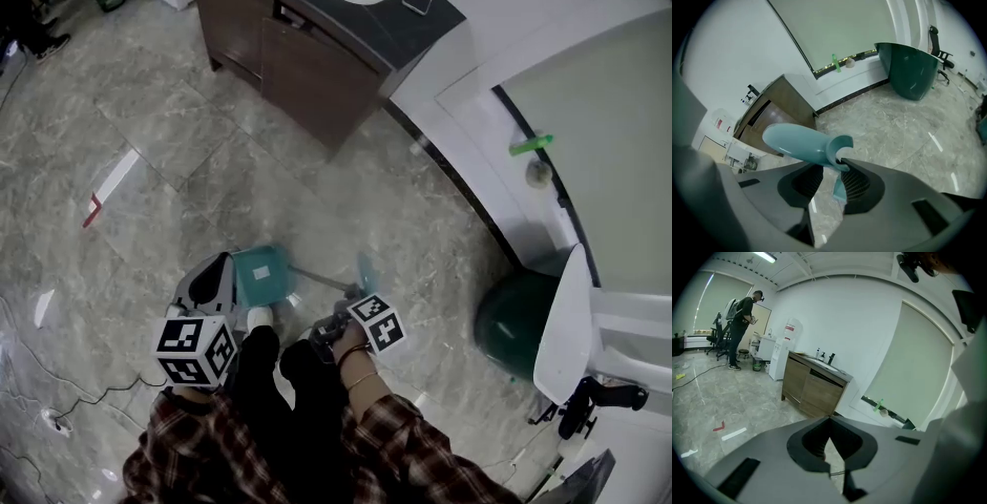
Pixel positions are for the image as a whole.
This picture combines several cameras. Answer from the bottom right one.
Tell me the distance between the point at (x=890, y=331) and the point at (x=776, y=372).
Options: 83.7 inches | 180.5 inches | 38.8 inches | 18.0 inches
83.7 inches
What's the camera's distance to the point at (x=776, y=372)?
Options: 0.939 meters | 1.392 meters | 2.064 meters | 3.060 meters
1.392 meters
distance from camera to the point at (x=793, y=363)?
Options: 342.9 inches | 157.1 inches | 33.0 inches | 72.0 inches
33.0 inches
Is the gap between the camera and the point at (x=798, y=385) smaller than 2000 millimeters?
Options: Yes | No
Yes
